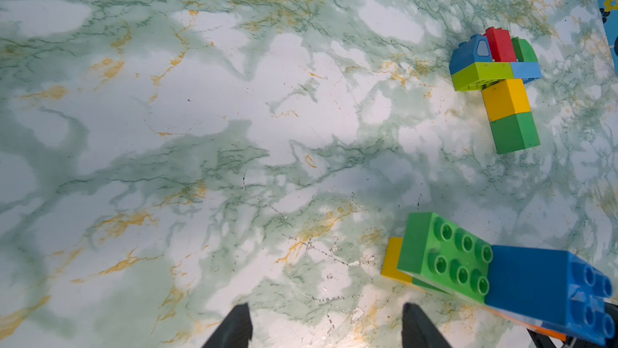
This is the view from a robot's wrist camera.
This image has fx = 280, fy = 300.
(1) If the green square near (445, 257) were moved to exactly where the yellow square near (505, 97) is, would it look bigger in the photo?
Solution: No
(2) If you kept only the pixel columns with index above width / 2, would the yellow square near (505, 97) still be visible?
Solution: Yes
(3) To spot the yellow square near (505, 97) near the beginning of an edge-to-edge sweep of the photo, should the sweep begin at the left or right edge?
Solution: Right
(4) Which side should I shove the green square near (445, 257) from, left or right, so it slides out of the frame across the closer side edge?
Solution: Left
